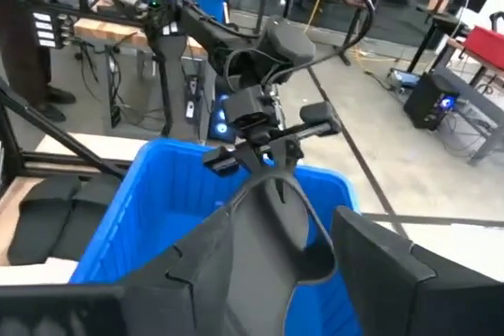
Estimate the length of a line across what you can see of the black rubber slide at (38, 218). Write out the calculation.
True size ≈ 9.4 cm
Edge pixels: (20, 211), (61, 227)
Size in the image = √((61 - 20)² + (227 - 211)²) = 44 px
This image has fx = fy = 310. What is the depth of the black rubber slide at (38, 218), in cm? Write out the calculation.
Depth = focal length × true size / size in the image = 310 × 9.4 / 44 = 66.2 cm
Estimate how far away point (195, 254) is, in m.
0.07
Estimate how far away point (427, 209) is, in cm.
234.3
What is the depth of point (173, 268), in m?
0.06
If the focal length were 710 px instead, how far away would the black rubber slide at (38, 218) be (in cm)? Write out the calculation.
Depth = focal length × true size / size in the image = 710 × 9.4 / 44 = 151.7 cm
